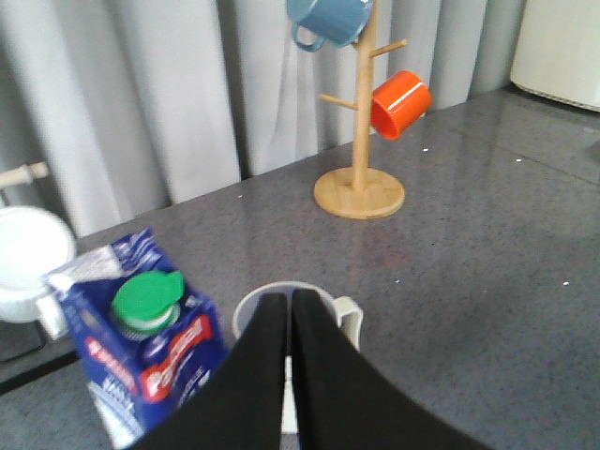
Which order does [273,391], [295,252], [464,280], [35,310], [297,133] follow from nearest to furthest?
[273,391]
[35,310]
[464,280]
[295,252]
[297,133]

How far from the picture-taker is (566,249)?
21.28 inches

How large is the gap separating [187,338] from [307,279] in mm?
288

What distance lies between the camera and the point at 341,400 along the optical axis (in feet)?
0.224

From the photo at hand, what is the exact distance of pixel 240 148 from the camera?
71.6 centimetres

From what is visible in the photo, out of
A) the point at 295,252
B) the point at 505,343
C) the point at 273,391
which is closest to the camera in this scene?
the point at 273,391

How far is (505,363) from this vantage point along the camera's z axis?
1.368ft

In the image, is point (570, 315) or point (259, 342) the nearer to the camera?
point (259, 342)

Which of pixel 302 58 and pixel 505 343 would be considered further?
pixel 302 58

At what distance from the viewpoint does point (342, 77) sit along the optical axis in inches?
29.64

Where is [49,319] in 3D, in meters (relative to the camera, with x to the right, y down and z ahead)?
(-0.186, 0.085, 0.343)

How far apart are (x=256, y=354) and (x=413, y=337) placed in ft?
1.291

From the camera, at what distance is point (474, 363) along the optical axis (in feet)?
1.372

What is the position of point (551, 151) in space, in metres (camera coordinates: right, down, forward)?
(0.400, -0.084, 0.738)

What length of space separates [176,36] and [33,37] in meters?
0.154

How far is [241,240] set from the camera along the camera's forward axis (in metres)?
0.579

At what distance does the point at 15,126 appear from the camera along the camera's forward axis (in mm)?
524

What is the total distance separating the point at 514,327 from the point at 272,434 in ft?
1.479

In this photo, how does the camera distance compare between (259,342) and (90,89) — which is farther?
(90,89)

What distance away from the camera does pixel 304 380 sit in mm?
81

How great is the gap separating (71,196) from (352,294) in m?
0.365

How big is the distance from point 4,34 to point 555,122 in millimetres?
836

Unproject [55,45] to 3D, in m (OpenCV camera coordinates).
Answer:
(-0.247, -0.160, 0.468)
